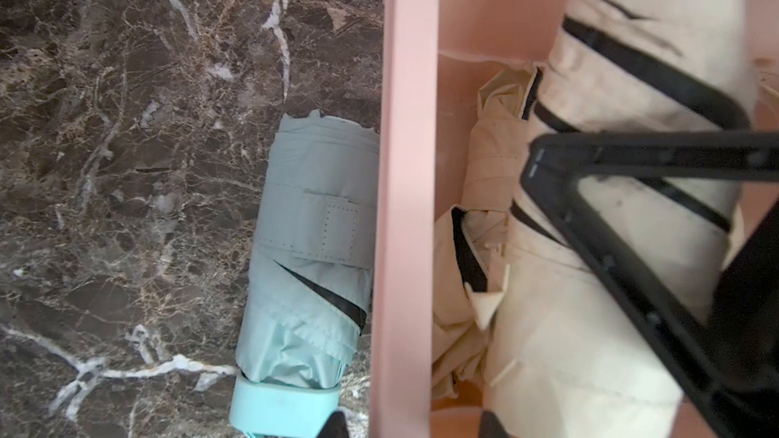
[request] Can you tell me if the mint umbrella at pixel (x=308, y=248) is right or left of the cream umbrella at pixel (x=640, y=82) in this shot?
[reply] Left.
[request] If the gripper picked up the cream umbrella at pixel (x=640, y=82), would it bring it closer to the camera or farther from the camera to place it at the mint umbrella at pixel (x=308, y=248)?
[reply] Farther.
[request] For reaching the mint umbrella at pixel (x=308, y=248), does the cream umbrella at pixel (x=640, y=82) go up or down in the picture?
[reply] Down.
